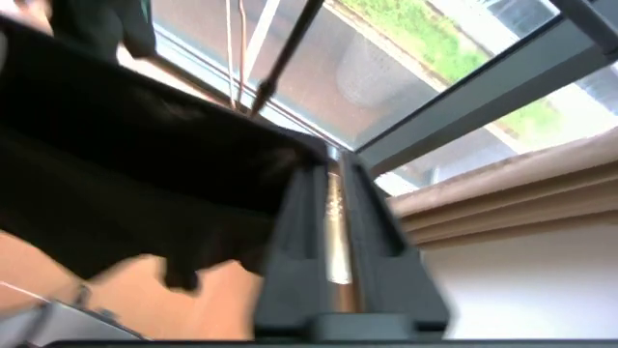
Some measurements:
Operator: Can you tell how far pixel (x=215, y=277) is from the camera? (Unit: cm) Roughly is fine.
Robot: 124
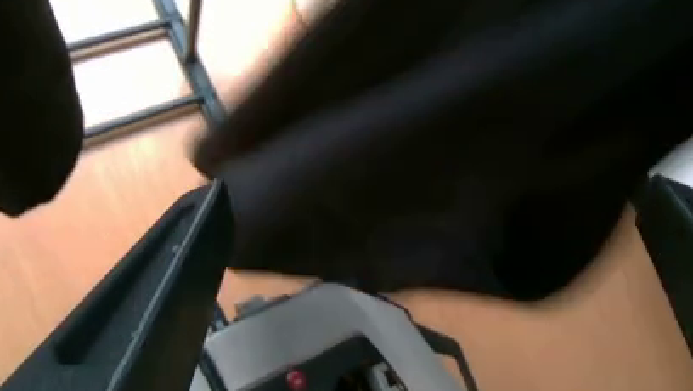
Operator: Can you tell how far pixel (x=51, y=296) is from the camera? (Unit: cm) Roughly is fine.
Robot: 109
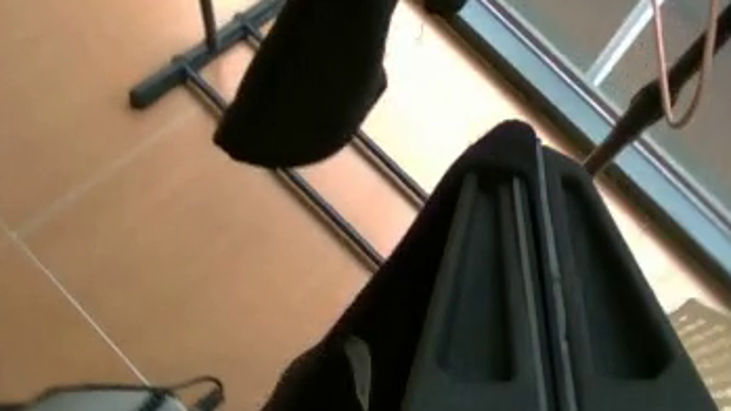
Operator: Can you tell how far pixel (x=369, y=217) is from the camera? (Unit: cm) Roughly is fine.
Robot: 145
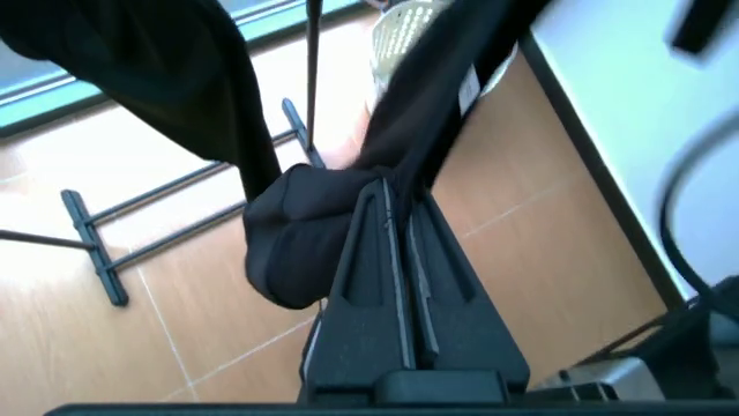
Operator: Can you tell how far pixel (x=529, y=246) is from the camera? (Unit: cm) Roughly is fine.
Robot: 146
